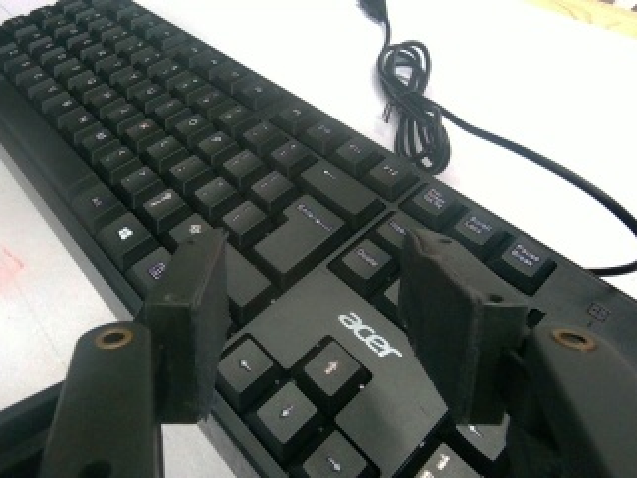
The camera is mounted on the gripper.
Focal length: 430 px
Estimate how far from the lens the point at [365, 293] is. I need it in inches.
Around 6.0 in
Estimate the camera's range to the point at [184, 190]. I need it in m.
Around 0.177 m
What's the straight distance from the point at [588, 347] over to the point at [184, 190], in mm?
Around 149 mm
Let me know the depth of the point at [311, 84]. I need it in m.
Around 0.264 m
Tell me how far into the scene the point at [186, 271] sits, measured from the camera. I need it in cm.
Around 8.0 cm
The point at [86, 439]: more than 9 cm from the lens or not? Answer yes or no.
No
